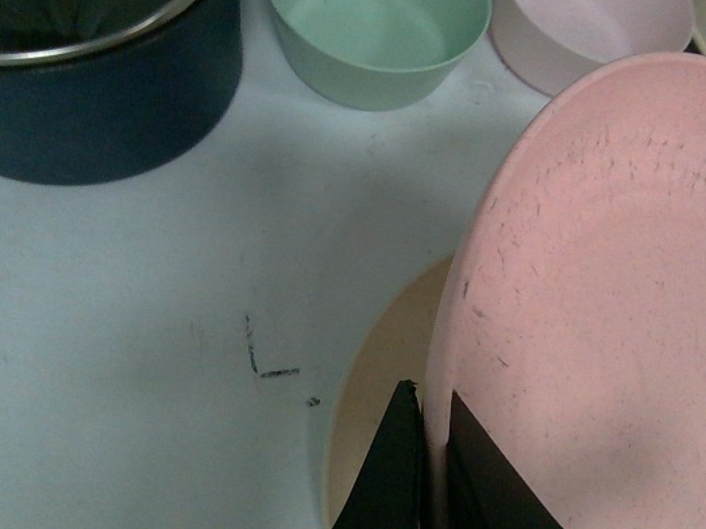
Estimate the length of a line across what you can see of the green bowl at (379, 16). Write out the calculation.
Real span ≈ 10.9 cm
Opposite edges: (274, 26), (486, 26)
Apparent span = 486 − 274 = 212 px
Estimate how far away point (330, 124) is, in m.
0.291
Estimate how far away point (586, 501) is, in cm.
12.8
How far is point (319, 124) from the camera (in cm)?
29.0
